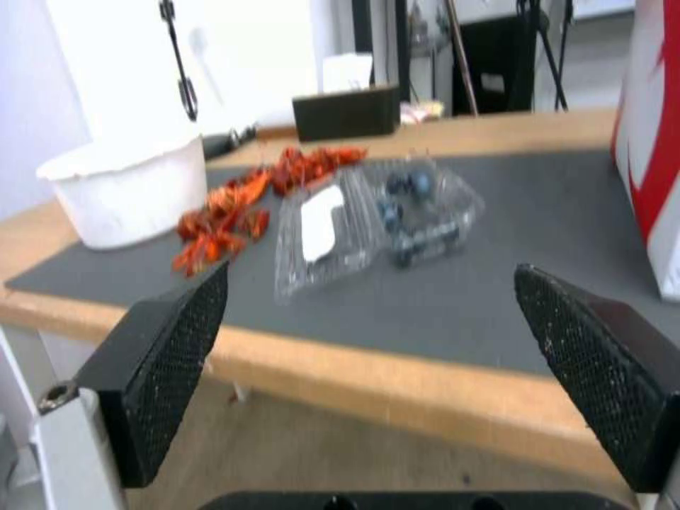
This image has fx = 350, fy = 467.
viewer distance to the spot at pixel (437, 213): 16in
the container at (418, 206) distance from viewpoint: 17in
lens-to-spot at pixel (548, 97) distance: 90in
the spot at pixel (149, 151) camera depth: 24in
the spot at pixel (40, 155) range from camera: 42in
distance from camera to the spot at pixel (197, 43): 37in
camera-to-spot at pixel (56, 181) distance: 17in
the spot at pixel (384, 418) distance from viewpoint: 9in
